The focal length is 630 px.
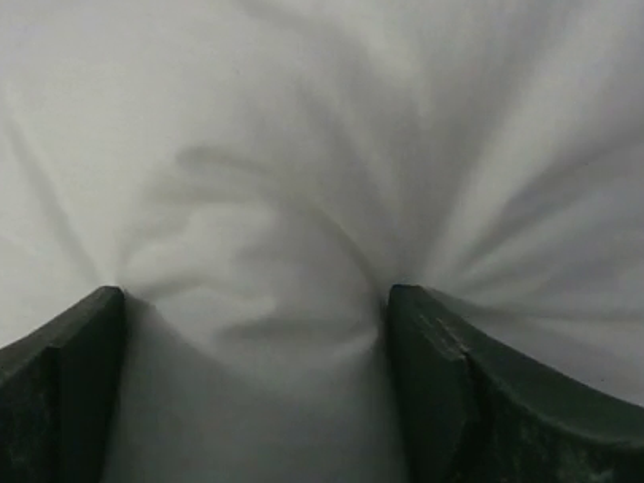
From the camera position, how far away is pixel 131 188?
14.3 cm

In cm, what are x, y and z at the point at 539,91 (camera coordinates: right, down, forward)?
(4.5, -3.1, 13.0)

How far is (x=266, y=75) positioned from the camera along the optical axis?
0.457 feet

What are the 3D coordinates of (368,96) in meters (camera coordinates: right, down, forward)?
(0.010, -0.031, 0.135)

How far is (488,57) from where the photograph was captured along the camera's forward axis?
13.1 centimetres

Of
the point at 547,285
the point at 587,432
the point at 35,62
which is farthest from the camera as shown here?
the point at 35,62

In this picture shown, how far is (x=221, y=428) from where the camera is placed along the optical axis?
4.86 inches

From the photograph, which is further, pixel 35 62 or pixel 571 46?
pixel 35 62

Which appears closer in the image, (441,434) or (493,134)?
(441,434)

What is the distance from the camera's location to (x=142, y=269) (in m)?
0.139

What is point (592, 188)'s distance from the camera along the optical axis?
130mm

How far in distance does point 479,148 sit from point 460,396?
0.058m

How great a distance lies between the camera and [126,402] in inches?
5.13

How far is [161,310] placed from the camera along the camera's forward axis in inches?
5.29

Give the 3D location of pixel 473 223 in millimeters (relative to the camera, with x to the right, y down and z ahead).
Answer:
(32, -4, 133)

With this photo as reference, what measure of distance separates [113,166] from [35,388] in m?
0.067

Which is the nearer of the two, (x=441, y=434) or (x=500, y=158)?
(x=441, y=434)

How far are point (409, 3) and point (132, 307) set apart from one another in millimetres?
90

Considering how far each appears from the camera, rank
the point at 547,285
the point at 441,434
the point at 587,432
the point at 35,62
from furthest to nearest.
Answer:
the point at 35,62 → the point at 547,285 → the point at 441,434 → the point at 587,432

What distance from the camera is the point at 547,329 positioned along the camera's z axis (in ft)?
0.434

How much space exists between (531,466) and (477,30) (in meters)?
0.091

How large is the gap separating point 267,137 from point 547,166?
59 mm

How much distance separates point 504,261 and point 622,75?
0.143 ft
